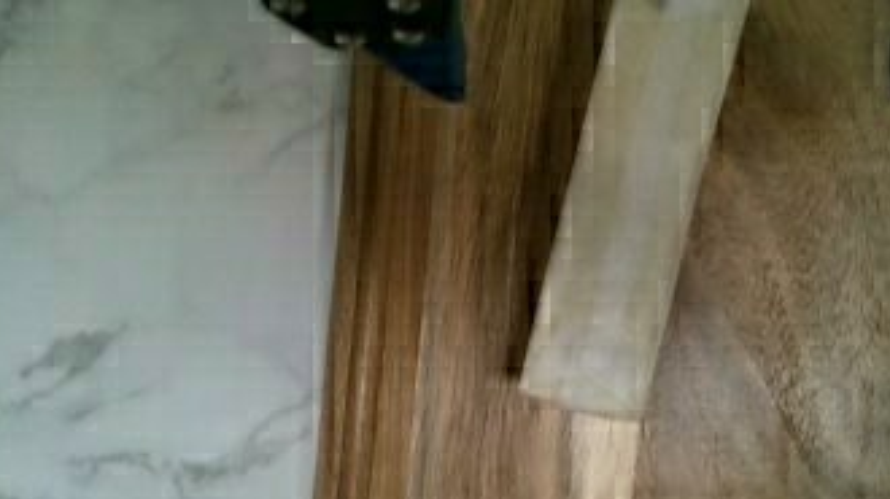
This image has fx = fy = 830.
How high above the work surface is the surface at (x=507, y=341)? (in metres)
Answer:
0.015 m
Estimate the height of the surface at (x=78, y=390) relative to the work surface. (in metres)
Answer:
0.000 m
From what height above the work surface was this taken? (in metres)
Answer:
0.250 m
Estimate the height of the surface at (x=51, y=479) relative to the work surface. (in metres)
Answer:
0.000 m
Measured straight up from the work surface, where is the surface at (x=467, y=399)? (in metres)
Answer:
0.015 m
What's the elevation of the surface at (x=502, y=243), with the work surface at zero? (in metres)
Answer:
0.015 m
